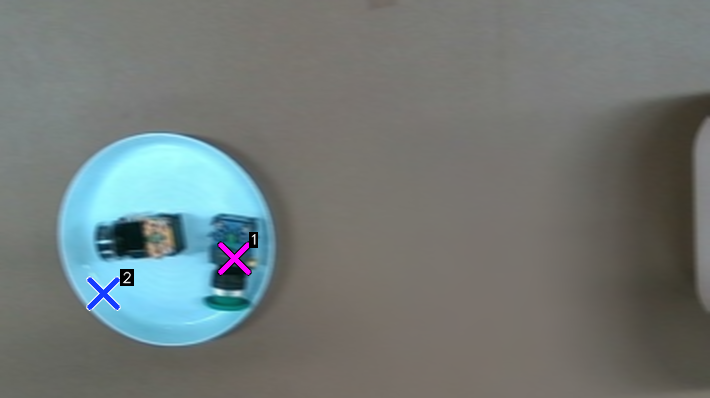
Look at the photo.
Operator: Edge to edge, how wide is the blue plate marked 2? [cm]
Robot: 18.5 centimeters
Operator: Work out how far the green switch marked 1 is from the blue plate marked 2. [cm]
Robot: 13.1 centimeters
